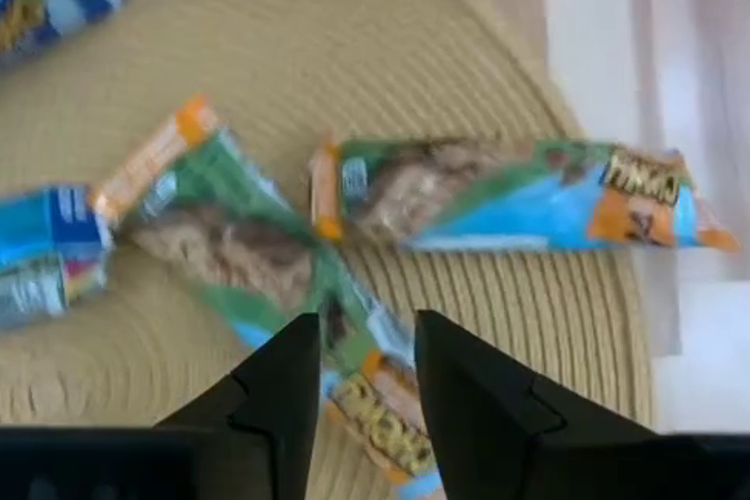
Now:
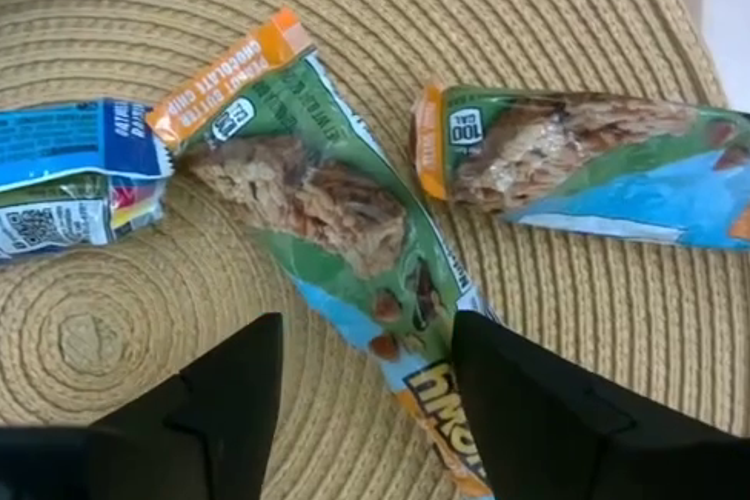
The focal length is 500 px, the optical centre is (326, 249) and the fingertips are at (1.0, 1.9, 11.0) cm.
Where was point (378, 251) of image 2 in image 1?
[292, 287]
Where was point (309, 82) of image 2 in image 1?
[221, 155]
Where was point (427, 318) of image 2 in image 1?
[339, 339]
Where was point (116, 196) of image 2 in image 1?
[66, 268]
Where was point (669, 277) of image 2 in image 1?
[550, 277]
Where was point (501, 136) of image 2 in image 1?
[383, 180]
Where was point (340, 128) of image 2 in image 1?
[250, 190]
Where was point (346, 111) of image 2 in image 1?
[253, 175]
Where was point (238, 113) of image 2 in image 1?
[164, 187]
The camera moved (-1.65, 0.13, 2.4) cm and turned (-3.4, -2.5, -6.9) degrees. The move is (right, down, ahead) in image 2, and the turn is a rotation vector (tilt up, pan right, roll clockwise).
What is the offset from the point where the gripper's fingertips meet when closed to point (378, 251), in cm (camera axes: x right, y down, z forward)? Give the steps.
Match in image 1: (292, 287)
Lens distortion: small
With the camera's turn undone = (292, 287) rotated by (3.4, 2.5, 6.9) degrees = (311, 254)
Parallax in x = 311 - 378 = -67 px
Pixels from centre = 311 - 326 = -15 px
Depth = (focal length * move right - pixels from centre * move ahead) / parallax = (500 * (-1.65) - (-15) * 2.4) / (-67) = (-825 - (-36)) / (-67) = -789 / (-67) = 11.8 cm
Right of the camera = (x - centre x) * depth / focal length = (378 - 326) * 11.8 / 500 = 1.2 cm
Down from the camera = (y - centre y) * depth / focal length = (251 - 249) * 11.8 / 500 = 0.0 cm
Offset = (right, down, depth) - fingertips = (1.2, 0.0, 11.8) - (1.0, 1.9, 11.0) = (0.2, -1.9, 0.8) cm
Between the fingers? maybe
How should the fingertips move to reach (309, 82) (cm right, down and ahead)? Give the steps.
Match in image 1: (221, 155)
Lens distortion: small
With the camera's turn undone = (221, 155) rotated by (3.4, 2.5, 6.9) degrees = (256, 114)
Parallax in x = 256 - 309 = -53 px
Pixels from centre = 256 - 326 = -70 px
Depth = (focal length * move right - pixels from centre * move ahead) / parallax = (500 * (-1.65) - (-70) * 2.4) / (-53) = (-825 - (-168)) / (-53) = -657 / (-53) = 12.4 cm
Right of the camera = (x - centre x) * depth / focal length = (309 - 326) * 12.4 / 500 = -0.4 cm
Down from the camera = (y - centre y) * depth / focal length = (82 - 249) * 12.4 / 500 = -4.1 cm
Offset = (right, down, depth) - fingertips = (-0.4, -4.1, 12.4) - (1.0, 1.9, 11.0) = (-1.4, -6.0, 1.4) cm
Between the fingers? no
